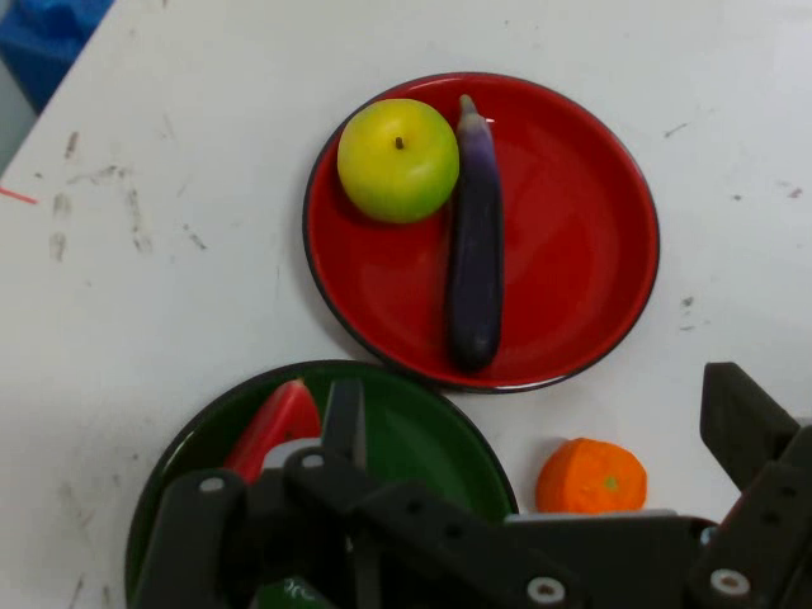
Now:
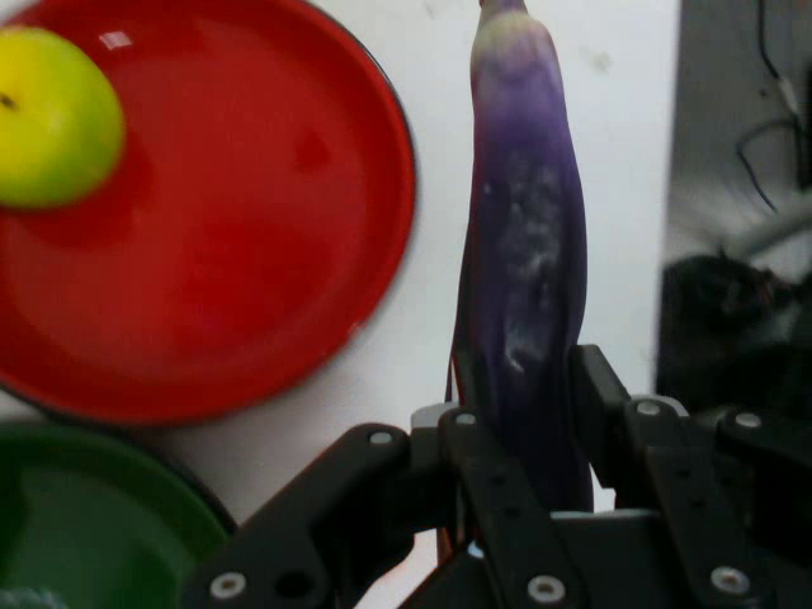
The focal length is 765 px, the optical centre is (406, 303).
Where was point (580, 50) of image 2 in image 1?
[788, 187]
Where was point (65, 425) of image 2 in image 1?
[399, 372]
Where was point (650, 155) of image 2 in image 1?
out of view
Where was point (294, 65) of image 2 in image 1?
[577, 163]
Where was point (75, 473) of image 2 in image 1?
[396, 409]
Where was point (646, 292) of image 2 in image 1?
out of view
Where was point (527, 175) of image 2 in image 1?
out of view
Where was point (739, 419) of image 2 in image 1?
out of view
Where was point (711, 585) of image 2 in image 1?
on the gripper
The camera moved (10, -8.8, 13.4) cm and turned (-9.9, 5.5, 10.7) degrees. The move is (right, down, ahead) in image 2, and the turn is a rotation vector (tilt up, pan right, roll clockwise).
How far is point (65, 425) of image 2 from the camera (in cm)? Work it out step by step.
In image 1: (399, 372)
Lens distortion: small
Without the rotation = (399, 372) rotated by (9.9, -5.5, -10.7) degrees = (326, 247)
Parallax in x = 326 − 65 = 261 px
Pixels from centre = 326 − 406 = -80 px
Depth = (focal length × move right − pixels from centre × move ahead) ÷ parallax = (765 × 10 − (-80) × 13.4) ÷ 261 = (7650 − (-1072)) ÷ 261 = 8722 ÷ 261 = 33.4 cm
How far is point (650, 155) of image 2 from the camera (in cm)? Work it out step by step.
In image 1: out of view, so can't triangulate
Estimated depth ≈ 42.8 cm
